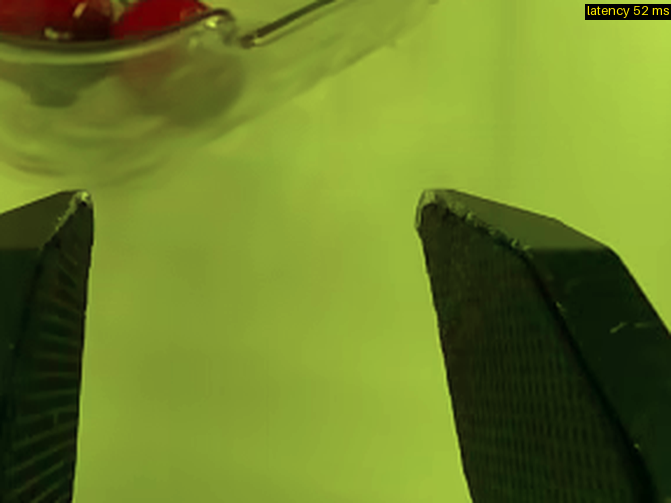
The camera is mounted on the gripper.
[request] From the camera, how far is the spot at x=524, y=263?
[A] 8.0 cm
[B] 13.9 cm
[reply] A
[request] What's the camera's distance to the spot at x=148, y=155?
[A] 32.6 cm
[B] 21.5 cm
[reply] B
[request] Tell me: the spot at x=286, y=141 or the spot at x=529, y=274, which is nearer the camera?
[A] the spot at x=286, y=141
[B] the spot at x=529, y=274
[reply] B
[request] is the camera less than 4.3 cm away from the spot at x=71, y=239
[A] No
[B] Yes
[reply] A
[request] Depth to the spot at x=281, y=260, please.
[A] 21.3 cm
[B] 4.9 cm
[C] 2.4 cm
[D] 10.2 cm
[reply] A
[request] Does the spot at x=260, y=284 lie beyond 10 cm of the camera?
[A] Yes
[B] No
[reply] A
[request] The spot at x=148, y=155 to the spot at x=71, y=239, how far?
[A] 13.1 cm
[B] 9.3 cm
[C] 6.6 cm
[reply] A
